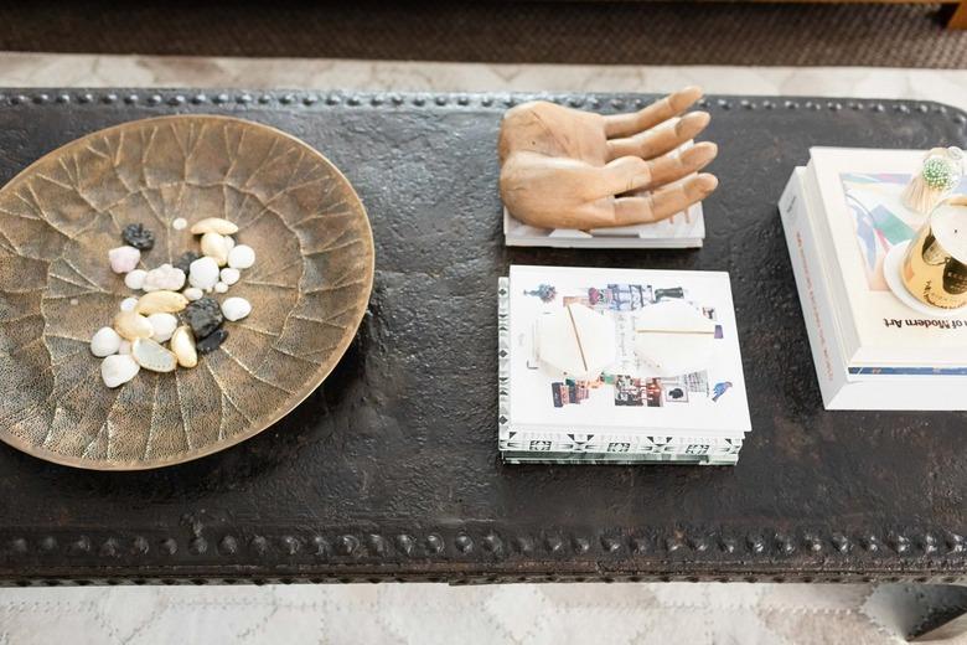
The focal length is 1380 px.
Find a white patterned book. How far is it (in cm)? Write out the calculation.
Position in the image: (622, 383)
Edge pixels: (501, 354), (744, 393)
Size in pixels = sqrt((744 - 501)^2 + (393 - 354)^2) = 246 px
Actual size: about 22.4 cm
Distance = focal length * actual size / size in pixels = 1380 * 22.4 / 246 = 125.7 cm
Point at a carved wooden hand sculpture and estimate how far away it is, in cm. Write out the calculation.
Position in the image: (603, 164)
Edge pixels: (501, 171), (717, 151)
Size in pixels = sqrt((717 - 501)^2 + (171 - 151)^2) = 217 px
Actual size: about 21.2 cm
Distance = focal length * actual size / size in pixels = 1380 * 21.2 / 217 = 134.8 cm
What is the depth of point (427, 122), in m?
1.457
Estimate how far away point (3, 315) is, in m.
1.287
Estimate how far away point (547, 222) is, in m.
1.347
